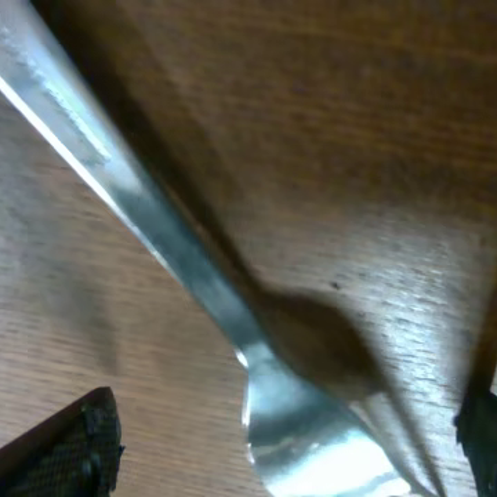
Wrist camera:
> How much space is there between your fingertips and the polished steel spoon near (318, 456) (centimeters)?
About 1.6cm
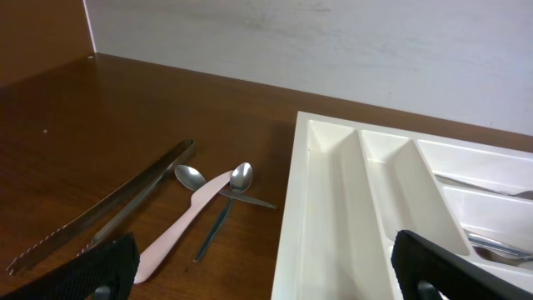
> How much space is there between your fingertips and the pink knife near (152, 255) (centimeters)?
About 19.9cm
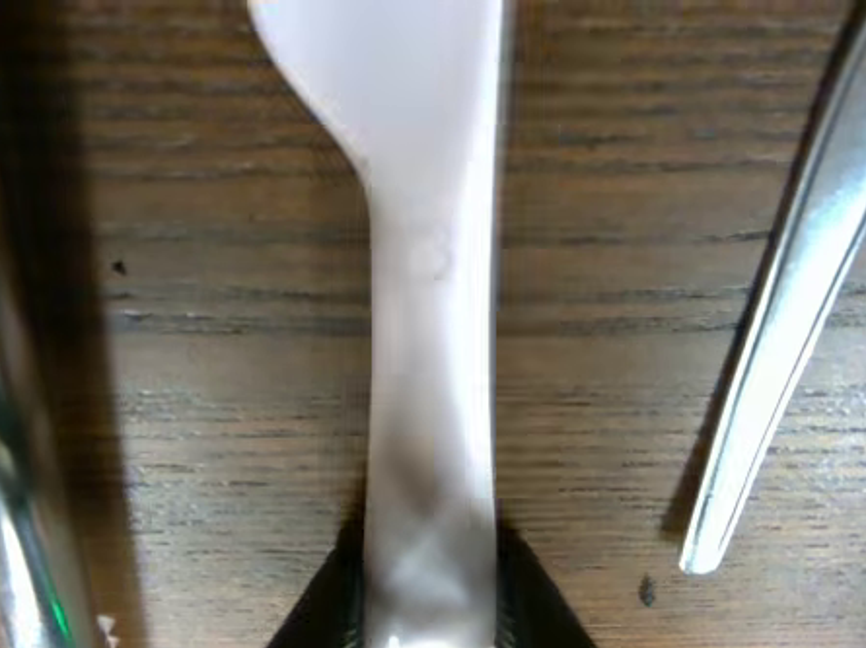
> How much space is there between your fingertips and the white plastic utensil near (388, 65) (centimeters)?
About 7.0cm
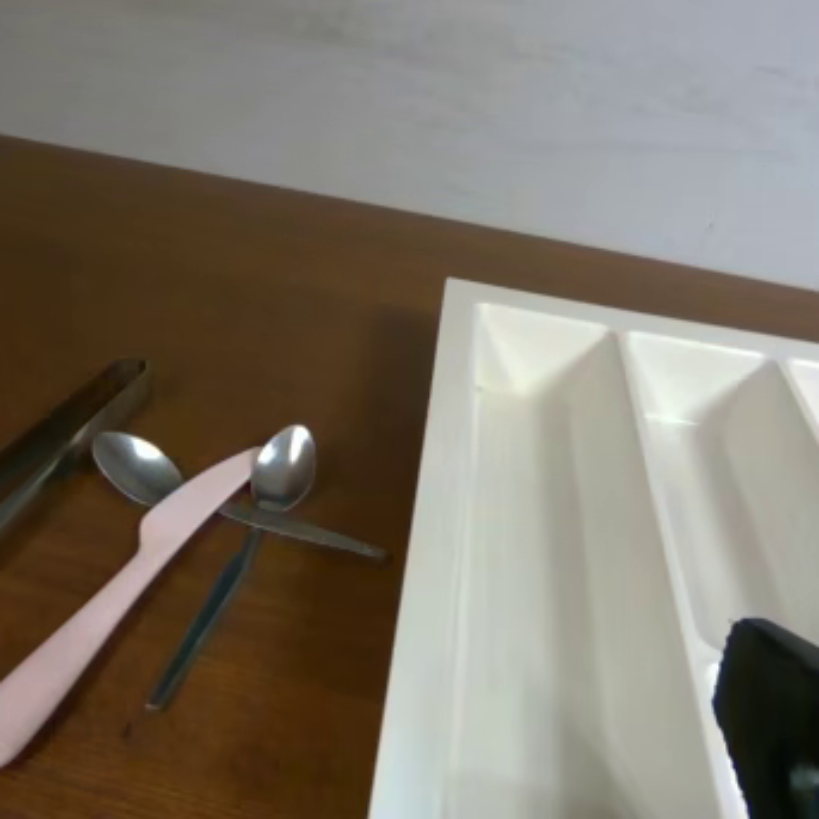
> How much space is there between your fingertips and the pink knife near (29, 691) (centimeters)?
About 19.8cm
